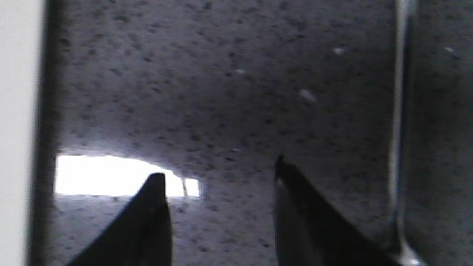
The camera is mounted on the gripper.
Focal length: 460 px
Q1. What do the fingertips have to move, sideways, up/down and forward/back, to reach the spoon? Answer in a sentence.
A1. The fingertips will meet the spoon after a gripper-frame move of 74 millimeters to the right, 66 millimeters down and 62 millimeters forward.

